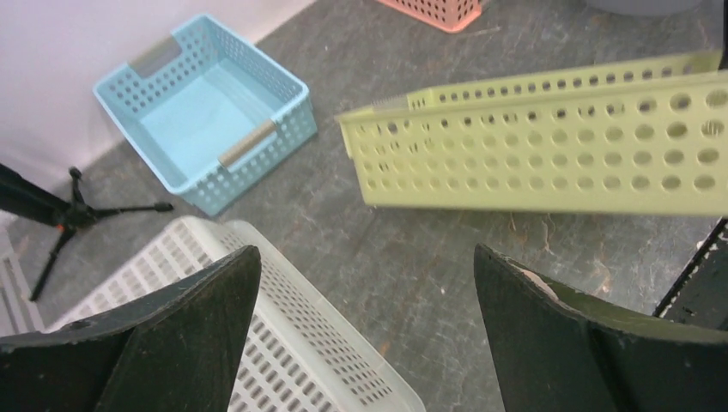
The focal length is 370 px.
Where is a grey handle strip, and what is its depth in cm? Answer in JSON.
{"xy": [236, 152], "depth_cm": 43.6}
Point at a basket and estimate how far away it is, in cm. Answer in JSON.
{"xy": [205, 105], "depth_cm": 60.7}
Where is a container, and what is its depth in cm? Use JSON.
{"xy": [590, 139], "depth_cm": 23.0}
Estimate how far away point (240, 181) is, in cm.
48.4
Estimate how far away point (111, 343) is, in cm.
6.3
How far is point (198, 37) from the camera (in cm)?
60.1
